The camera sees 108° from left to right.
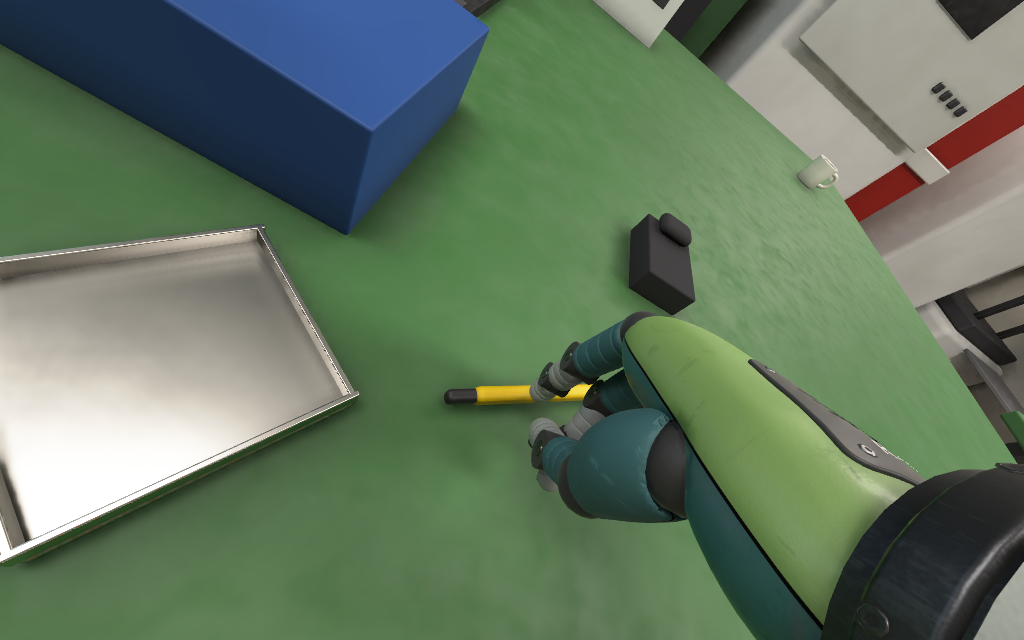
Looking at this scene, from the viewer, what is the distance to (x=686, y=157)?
0.694 meters

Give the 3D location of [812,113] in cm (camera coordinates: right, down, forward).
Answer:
(157.5, -108.2, 196.1)

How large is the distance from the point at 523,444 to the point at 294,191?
204mm

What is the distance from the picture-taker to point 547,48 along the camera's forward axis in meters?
0.617

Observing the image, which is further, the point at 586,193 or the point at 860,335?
the point at 860,335

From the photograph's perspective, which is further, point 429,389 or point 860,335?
point 860,335

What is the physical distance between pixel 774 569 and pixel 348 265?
0.770ft

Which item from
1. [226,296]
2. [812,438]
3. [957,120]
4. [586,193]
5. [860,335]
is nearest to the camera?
[812,438]

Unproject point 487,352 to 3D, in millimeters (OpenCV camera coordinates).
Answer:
(-16, 22, 250)

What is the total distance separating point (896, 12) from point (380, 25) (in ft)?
8.033

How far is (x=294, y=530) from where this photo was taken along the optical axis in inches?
6.14

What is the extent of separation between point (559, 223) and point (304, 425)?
0.934ft

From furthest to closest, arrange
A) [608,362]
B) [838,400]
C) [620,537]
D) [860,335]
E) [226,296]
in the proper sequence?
[860,335] > [838,400] > [620,537] > [226,296] > [608,362]

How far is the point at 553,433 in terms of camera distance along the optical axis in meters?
0.164

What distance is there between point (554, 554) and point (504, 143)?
370 millimetres

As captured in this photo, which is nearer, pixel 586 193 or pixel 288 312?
pixel 288 312

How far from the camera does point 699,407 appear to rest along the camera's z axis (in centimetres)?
8.7

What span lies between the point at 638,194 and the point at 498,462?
1.378ft

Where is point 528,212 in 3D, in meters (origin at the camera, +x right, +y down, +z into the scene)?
(0.016, -0.102, 0.355)

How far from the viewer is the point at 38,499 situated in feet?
0.407

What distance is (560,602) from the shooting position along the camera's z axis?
7.61 inches

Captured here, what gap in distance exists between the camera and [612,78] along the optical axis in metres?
0.715

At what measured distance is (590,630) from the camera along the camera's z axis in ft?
0.635
